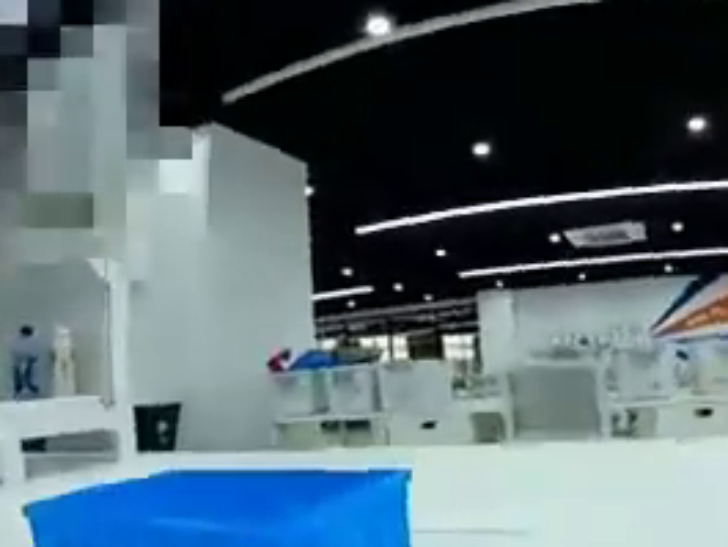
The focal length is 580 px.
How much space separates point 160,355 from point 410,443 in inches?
56.93

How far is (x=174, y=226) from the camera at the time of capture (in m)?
3.231

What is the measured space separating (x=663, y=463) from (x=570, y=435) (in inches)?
64.60

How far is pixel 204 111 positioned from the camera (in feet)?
12.146

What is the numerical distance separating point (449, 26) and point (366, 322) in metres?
3.419

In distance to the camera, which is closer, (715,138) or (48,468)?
(48,468)

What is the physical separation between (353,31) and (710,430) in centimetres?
272.2

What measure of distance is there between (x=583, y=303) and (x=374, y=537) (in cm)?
558.0

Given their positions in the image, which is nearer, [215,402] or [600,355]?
[600,355]

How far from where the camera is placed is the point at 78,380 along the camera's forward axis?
1.329 metres

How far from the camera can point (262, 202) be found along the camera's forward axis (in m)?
3.743

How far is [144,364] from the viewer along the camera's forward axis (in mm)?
3005

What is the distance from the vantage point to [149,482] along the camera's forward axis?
1.429 ft

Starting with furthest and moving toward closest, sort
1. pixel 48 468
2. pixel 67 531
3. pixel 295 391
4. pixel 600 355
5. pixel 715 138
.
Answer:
pixel 715 138 → pixel 295 391 → pixel 600 355 → pixel 48 468 → pixel 67 531

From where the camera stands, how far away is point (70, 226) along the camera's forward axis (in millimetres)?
1427

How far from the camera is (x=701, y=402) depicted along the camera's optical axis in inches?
77.65

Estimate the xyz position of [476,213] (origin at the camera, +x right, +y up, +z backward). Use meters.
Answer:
(1.040, 0.589, -5.403)

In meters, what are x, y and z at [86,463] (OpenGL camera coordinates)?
(-0.719, -0.434, -1.298)

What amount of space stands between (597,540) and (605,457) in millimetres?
446

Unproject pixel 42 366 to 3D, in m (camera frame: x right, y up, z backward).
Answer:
(-0.865, -0.196, -1.372)

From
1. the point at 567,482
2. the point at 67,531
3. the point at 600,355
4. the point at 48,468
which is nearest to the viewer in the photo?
the point at 67,531

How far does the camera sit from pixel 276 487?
1.361ft

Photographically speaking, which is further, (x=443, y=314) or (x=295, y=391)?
(x=443, y=314)
